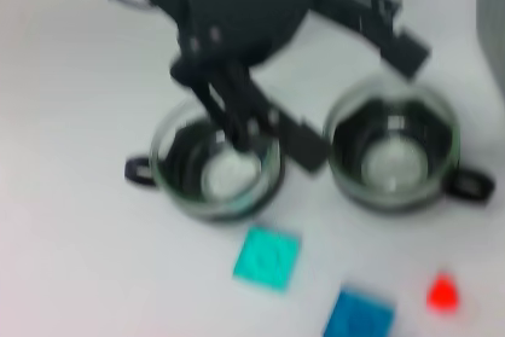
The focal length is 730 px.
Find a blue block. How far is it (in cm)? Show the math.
Location: (361, 318)
Edges: (333, 313), (387, 335)
Size in pixels = √((387 - 333)² + (335 - 313)²) = 58 px
Actual size ≈ 3.1 cm
Depth = focal length × actual size / size in pixels = 730 × 3.1 / 58 = 39.0 cm
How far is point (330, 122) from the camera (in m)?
0.42
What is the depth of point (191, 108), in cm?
44.4
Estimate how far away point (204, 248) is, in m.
0.44
